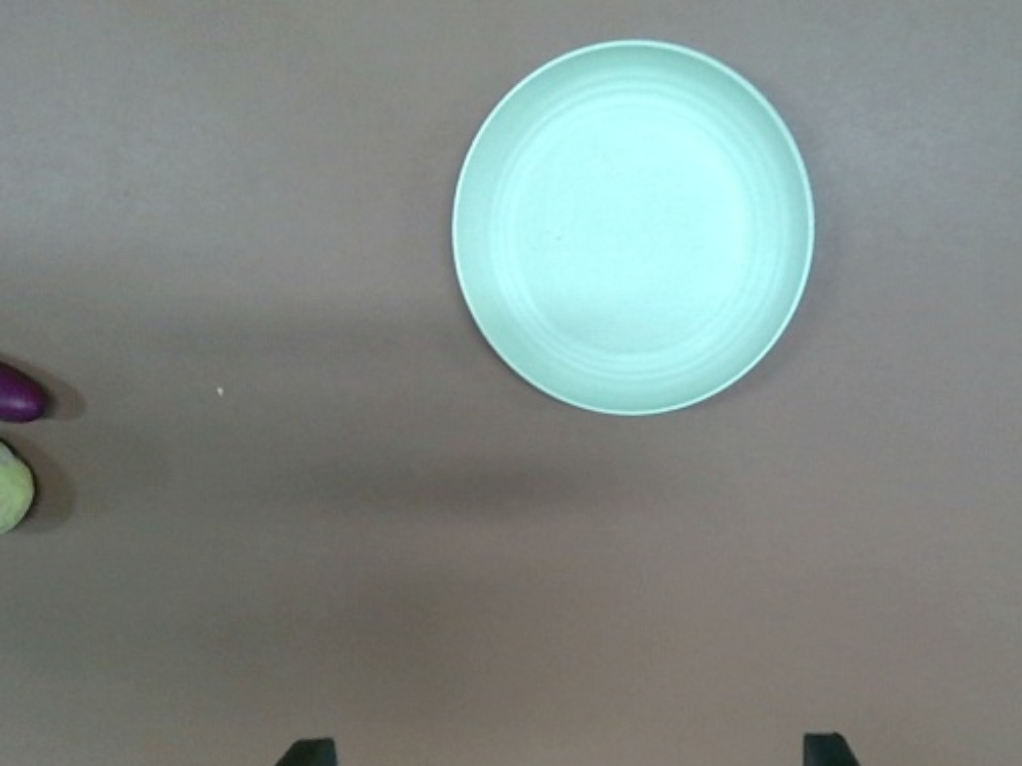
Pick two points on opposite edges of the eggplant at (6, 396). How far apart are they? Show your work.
Physical size: about 3.9 cm
Opposite edges: (4, 419), (10, 365)
Apparent size = sqrt((10 - 4)^2 + (419 - 365)^2) = 54 px
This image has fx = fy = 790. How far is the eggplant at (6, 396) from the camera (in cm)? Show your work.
Depth = focal length * physical size / apparent size = 790 * 3.9 / 54 = 57.1 cm
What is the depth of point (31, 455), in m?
0.575
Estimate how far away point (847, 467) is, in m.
0.545
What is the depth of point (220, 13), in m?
0.485
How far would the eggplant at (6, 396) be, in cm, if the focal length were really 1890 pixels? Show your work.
Depth = focal length * physical size / apparent size = 1890 * 3.9 / 54 = 136.5 cm
